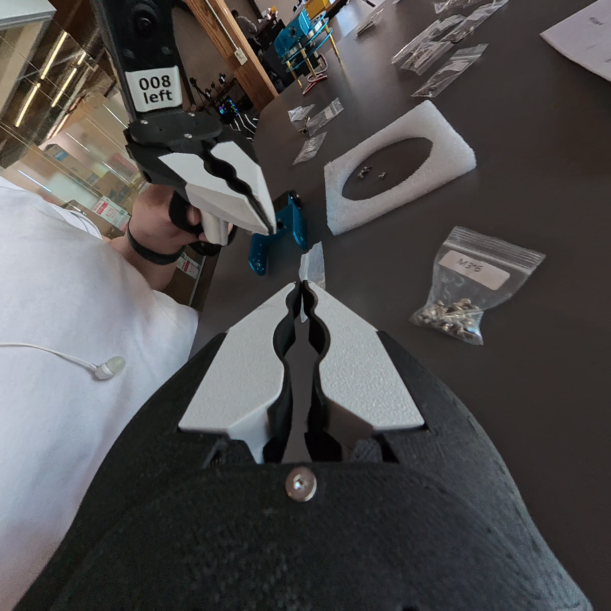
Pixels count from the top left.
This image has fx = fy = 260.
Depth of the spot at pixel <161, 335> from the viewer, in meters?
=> 0.258 m
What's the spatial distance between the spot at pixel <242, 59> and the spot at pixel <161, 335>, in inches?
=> 150.9 in
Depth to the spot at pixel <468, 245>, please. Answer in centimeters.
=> 13.3 cm
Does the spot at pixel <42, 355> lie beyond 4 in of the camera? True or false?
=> True
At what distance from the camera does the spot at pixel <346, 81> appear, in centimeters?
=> 45.3 cm
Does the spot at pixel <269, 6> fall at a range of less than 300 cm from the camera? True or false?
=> False
